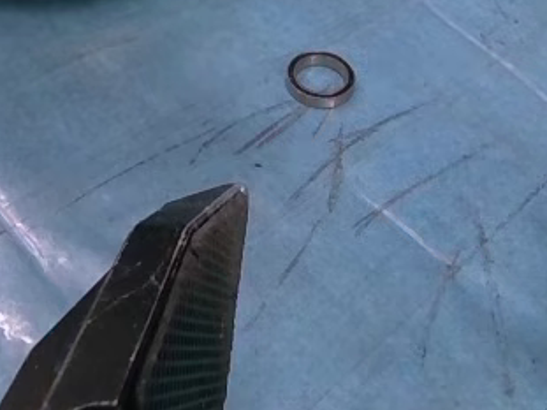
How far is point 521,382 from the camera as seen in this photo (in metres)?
0.15

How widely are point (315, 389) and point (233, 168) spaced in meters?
0.06

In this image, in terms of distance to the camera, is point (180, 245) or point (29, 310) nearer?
point (180, 245)

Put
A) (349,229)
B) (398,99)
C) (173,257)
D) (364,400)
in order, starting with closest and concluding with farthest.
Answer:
(173,257) → (364,400) → (349,229) → (398,99)

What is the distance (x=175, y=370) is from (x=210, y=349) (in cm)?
1.3

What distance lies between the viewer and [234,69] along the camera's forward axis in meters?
0.20

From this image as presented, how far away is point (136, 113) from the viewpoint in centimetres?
19.0

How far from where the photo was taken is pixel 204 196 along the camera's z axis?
99 mm

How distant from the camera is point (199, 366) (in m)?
0.08

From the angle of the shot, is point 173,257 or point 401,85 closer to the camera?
point 173,257

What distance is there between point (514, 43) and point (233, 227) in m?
0.16

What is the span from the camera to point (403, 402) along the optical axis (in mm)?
151

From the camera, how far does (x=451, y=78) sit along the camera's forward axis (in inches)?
8.21

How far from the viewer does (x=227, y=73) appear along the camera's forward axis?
0.20 m

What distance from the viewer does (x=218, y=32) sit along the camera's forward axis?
21.1 cm

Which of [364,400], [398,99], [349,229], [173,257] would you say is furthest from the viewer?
[398,99]

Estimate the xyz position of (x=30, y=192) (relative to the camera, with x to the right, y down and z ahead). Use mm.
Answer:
(-57, -3, 174)

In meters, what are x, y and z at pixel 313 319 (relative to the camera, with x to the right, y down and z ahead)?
(0.010, 0.026, 0.160)

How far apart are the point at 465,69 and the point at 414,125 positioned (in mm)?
33

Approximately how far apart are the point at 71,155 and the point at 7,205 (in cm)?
1.9

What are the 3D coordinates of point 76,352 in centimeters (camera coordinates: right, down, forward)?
(-1.8, 1.4, 6.9)

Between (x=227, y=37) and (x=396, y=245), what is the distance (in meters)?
0.08

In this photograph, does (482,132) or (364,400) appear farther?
(482,132)
